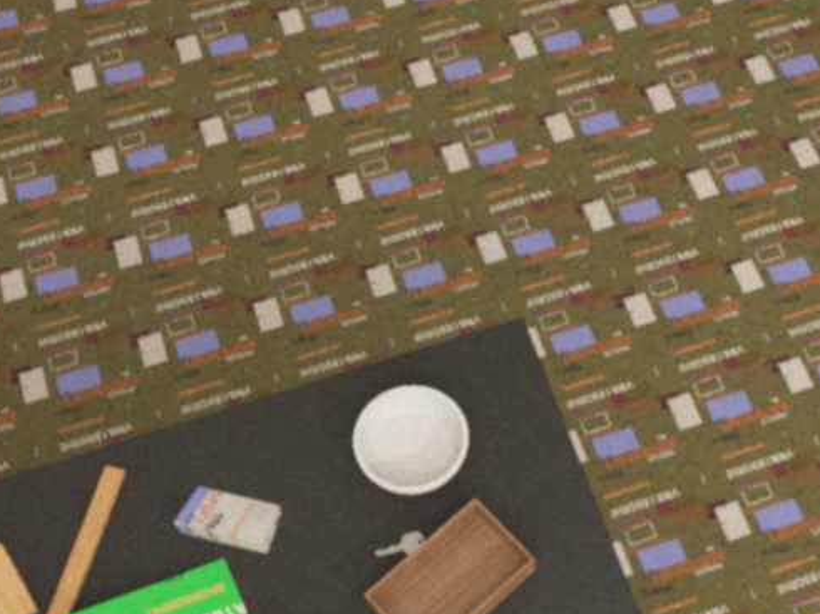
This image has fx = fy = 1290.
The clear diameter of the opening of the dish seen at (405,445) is 3.8 inches.
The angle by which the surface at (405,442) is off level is 0°.
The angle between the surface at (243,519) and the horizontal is 33°.
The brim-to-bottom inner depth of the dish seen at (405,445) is 1.1 inches.
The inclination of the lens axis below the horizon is 62°.
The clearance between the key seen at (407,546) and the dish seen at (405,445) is 1.4 inches.
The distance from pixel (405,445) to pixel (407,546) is 3.8 inches.
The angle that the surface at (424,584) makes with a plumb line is 90°.
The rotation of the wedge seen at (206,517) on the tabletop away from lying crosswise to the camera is 16°.
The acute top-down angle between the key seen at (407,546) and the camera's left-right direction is 13°.
